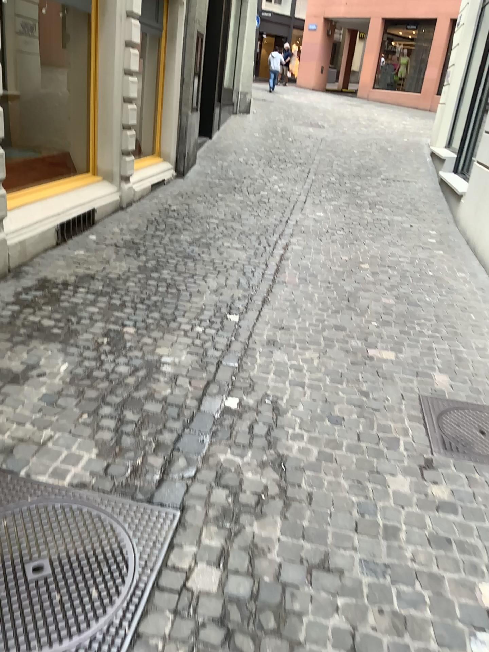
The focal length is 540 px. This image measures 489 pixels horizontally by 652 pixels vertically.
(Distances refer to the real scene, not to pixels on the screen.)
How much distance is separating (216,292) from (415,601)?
2892mm

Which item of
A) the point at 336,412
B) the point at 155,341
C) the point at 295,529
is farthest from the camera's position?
the point at 155,341

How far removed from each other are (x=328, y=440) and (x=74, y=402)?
51.6 inches

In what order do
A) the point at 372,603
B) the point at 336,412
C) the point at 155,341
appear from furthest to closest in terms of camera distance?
the point at 155,341
the point at 336,412
the point at 372,603

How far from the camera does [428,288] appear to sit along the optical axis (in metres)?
4.83

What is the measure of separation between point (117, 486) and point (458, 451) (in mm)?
1683

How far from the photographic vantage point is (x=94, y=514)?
2.10m

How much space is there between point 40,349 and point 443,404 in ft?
7.91

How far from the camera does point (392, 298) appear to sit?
4559 millimetres

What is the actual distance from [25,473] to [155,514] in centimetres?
60

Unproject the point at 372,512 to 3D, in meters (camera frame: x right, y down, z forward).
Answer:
(0.54, 0.81, 2.28)

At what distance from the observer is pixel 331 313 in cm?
420

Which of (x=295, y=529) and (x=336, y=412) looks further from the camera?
(x=336, y=412)

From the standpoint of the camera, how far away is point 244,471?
8.00ft

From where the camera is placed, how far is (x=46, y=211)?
4.90 meters

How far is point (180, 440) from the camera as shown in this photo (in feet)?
8.57

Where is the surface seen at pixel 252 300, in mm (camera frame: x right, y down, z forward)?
(69, -147, 4348)

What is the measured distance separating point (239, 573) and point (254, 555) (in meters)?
0.10

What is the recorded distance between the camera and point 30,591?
179 centimetres

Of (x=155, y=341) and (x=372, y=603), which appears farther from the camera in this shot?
(x=155, y=341)

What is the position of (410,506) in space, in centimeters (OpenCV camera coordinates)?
(71, 80, 233)

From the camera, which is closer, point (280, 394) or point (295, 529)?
point (295, 529)

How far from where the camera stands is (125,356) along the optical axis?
3316 mm
